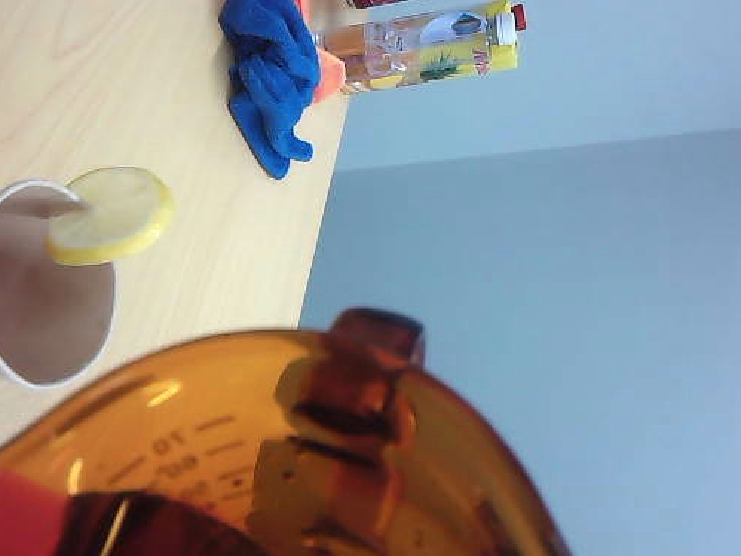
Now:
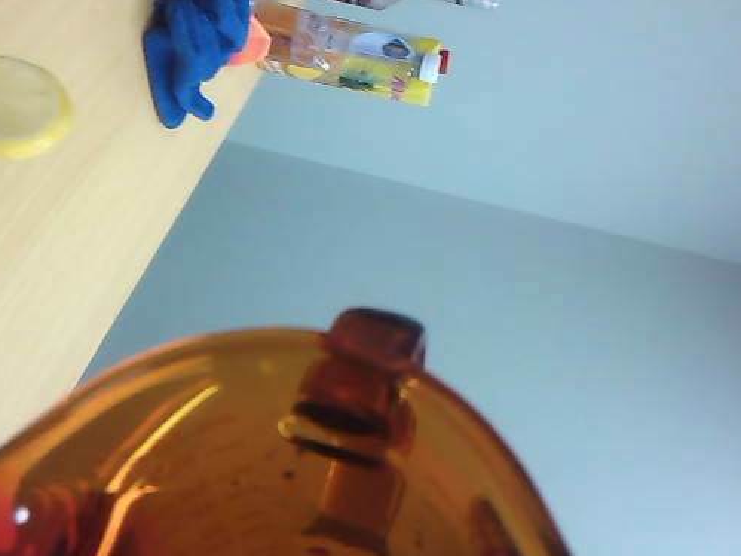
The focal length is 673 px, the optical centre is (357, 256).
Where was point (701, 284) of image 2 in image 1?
out of view
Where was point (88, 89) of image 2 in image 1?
[195, 170]
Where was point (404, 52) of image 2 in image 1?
[476, 24]
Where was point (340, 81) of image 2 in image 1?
[423, 76]
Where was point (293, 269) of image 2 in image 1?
[443, 271]
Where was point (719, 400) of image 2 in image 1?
out of view
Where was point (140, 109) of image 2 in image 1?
[247, 171]
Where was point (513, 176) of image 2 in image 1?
[639, 104]
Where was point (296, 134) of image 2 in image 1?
[404, 142]
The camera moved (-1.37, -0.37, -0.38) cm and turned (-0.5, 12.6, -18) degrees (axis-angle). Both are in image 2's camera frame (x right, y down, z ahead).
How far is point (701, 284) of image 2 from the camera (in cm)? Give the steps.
In image 1: out of view, so can't triangulate
Estimated depth ≈ 231.7 cm
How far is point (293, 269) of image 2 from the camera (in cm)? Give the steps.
In image 1: (443, 271)
Lens distortion: small
Corrected for the turn = (443, 271) rotated by (0.5, -12.6, 18) degrees = (289, 268)
Parallax in x = 289 - 293 = -4 px, too small to triangulate
Estimated depth ≈ 216.2 cm
